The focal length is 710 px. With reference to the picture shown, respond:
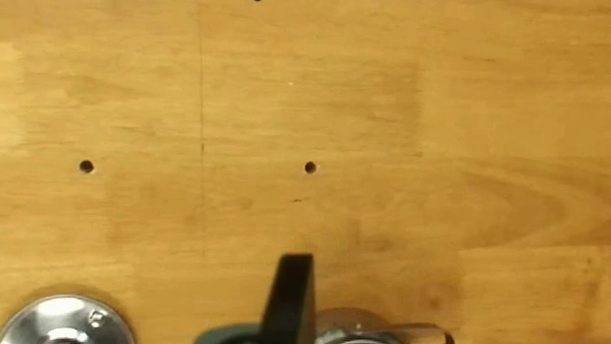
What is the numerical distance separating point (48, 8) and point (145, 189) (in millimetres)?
137

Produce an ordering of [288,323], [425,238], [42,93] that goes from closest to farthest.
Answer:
[288,323] < [42,93] < [425,238]

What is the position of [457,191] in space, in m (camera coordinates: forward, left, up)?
(0.555, -0.121, -0.015)

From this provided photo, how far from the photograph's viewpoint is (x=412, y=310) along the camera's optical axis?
0.562 m

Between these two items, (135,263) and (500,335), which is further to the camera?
(500,335)

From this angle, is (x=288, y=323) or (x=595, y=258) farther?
(x=595, y=258)

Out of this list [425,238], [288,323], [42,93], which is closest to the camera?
[288,323]

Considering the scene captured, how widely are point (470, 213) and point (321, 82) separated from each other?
15.7 cm

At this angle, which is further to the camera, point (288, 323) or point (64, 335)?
point (64, 335)

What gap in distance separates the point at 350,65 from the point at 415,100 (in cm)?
5.8

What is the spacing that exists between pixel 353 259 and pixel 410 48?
167mm

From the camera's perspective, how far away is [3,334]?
0.517 metres

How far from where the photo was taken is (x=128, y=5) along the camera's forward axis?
1.678ft

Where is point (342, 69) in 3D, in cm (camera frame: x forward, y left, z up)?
(53.3, -2.8, 7.6)

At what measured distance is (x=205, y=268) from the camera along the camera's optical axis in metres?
0.540

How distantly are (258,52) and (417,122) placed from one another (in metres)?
0.131

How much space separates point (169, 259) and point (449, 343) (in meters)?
0.215

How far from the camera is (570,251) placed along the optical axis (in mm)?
571

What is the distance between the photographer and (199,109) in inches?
20.68

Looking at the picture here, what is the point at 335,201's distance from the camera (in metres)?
0.545

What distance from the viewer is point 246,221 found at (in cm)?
53.9

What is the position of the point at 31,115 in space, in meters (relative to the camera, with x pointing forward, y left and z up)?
(0.514, 0.186, 0.038)

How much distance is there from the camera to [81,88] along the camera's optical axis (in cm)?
51.5
